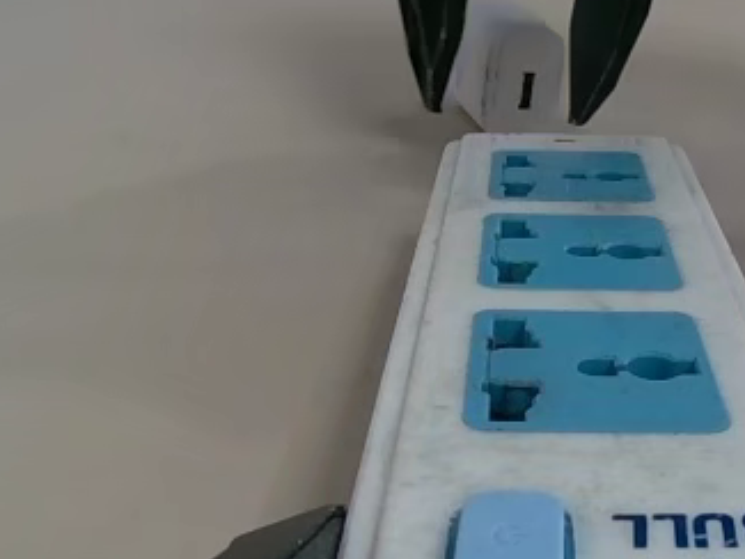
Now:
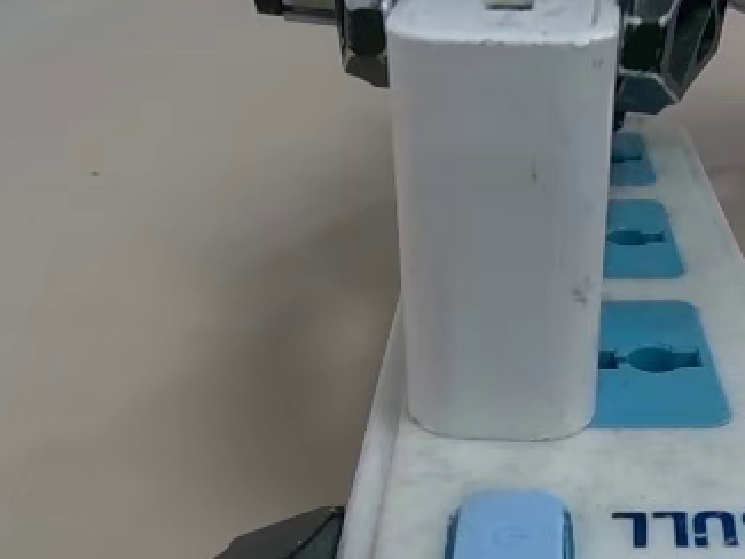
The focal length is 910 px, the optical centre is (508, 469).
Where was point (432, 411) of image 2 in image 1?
moved
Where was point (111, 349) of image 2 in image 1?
[126, 300]
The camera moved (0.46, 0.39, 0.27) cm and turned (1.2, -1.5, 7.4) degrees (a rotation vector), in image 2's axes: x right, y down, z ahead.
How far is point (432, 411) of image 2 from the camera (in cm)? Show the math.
In image 1: it moved, so can't triangulate
Depth by eye ~ 10.8 cm
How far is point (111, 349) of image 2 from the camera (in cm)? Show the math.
In image 1: (126, 300)
Lens distortion: small
With the camera's turn undone = (126, 300) rotated by (-1.2, 1.5, -7.4) degrees = (138, 370)
Shift in x = 138 - 111 = 27 px
Pixels from centre = 138 - 508 = -370 px
Depth = (focal length * move right - pixels from centre * move ahead) / shift = (910 * 0.46 - (-370) * 0.27) / 27 = (418.6 - (-99.9)) / 27 = 518.5 / 27 = 19.2 cm
